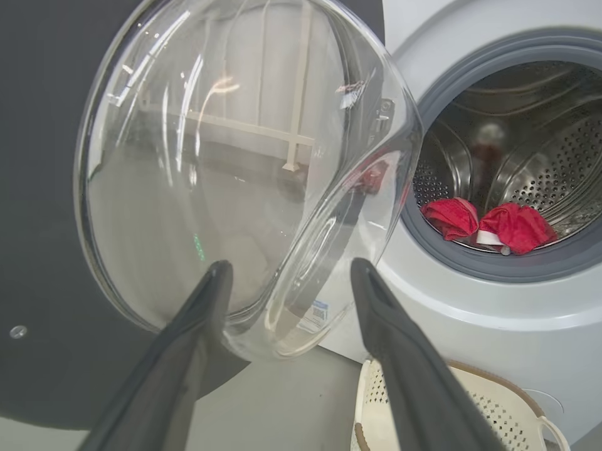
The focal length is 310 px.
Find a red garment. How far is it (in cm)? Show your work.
Pixel: (514, 221)
Endpoints: (507, 245), (532, 209)
Size in pixels = √((532 − 507)² + (245 − 209)²) = 44 px
Actual size ≈ 7.2 cm
Depth = focal length × actual size / size in pixels = 310 × 7.2 / 44 = 50.7 cm
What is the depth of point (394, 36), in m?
0.39
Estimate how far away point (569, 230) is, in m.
0.46
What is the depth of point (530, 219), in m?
0.50
